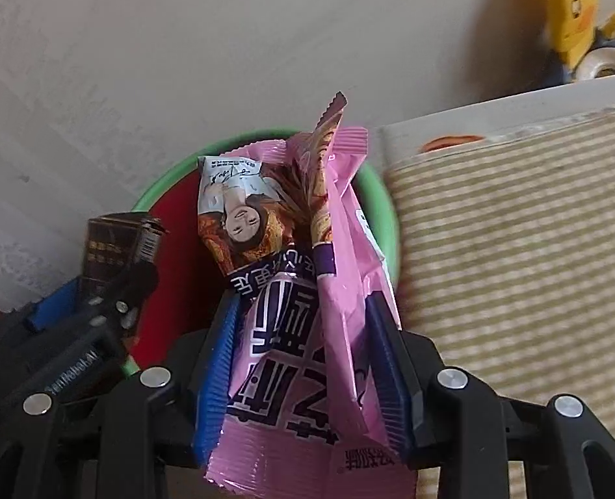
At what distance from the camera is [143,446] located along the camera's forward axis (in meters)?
0.060

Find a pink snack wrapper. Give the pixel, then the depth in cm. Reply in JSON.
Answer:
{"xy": [301, 332], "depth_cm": 10.6}

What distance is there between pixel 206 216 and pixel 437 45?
53.9 cm

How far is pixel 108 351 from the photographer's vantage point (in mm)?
139

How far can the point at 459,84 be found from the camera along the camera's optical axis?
59.7cm

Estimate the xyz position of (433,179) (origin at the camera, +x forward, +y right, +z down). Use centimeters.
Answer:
(27.4, 9.1, -4.9)

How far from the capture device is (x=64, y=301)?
0.205 m

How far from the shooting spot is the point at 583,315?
199 millimetres

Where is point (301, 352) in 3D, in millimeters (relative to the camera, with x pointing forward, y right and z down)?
(104, -2, 28)

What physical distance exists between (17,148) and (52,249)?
0.180 metres

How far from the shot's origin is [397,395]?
7.8 centimetres

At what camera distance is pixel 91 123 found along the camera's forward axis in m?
0.392

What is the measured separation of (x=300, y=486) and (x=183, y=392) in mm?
41

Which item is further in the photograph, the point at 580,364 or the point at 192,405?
the point at 580,364

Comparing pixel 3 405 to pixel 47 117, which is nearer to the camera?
pixel 3 405

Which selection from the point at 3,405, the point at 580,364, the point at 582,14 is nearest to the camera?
the point at 3,405

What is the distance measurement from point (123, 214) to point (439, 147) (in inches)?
8.91

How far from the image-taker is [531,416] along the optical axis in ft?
0.235
